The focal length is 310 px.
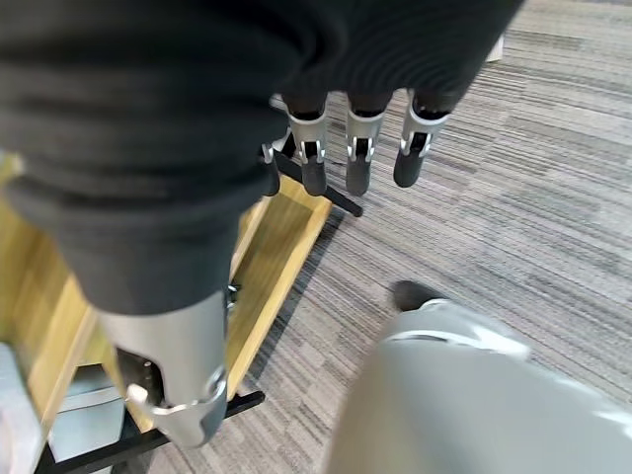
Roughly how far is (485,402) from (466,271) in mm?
443

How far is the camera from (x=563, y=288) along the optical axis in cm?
49.3

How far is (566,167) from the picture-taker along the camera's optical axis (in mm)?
511

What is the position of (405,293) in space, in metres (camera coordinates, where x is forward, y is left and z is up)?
(0.616, -0.204, -0.084)

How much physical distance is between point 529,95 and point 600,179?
189 millimetres

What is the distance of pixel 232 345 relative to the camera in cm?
69.5

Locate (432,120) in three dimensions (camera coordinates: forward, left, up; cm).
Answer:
(12.2, -5.1, 5.1)

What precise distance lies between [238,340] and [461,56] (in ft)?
2.27

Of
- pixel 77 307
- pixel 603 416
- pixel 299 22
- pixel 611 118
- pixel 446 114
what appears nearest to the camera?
pixel 299 22

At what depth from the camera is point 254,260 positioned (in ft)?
2.26

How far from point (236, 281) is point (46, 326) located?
1.141ft

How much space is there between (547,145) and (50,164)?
685 mm

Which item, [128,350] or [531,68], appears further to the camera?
[531,68]

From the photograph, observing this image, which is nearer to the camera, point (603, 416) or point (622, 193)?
point (603, 416)

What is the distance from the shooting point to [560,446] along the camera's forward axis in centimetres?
14.7

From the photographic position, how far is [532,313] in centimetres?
50.9

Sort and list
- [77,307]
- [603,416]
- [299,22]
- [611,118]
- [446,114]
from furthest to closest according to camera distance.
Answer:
[611,118]
[77,307]
[603,416]
[446,114]
[299,22]

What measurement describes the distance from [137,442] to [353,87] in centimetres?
60.1

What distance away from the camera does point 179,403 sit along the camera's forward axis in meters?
0.07

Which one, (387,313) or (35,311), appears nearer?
(35,311)

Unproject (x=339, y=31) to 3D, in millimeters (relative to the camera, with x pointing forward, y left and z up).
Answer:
(53, -6, 38)

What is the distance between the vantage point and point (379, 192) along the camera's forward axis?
0.67 metres

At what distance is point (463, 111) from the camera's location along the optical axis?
0.61 metres
